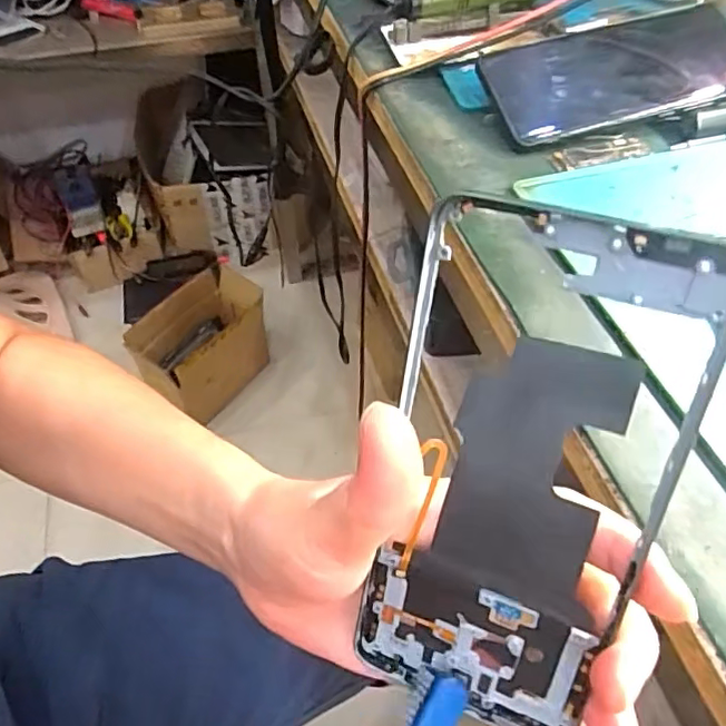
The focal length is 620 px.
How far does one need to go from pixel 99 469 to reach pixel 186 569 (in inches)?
9.50

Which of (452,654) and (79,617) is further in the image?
(79,617)

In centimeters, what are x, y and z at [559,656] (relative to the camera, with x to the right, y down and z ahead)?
(6.0, 9.1, 19.5)

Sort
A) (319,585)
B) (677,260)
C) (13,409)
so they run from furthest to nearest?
(13,409) → (319,585) → (677,260)

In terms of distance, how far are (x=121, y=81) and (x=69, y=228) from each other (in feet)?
1.245

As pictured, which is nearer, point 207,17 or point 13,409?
point 13,409

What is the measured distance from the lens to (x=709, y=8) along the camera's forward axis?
40.6cm

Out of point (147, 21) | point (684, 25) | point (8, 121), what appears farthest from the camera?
point (8, 121)

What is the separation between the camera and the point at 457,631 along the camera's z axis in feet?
0.685

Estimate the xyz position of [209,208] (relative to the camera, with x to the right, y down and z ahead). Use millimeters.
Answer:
(-319, -317, 1284)

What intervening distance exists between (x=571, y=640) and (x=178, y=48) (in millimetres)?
1043

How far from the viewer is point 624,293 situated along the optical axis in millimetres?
154

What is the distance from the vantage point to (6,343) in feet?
1.085

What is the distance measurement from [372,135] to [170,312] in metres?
0.800

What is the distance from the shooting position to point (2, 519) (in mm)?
1099

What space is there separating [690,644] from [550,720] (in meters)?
0.056

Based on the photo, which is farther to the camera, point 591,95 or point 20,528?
point 20,528

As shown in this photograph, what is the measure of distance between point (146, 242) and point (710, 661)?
4.377 feet

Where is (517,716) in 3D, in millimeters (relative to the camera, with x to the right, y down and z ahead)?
(51, 118, 208)

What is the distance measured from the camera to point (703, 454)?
247mm

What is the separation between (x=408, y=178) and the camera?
0.404m

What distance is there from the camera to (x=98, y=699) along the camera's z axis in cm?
42.1

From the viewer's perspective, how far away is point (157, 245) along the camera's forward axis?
1.351 metres
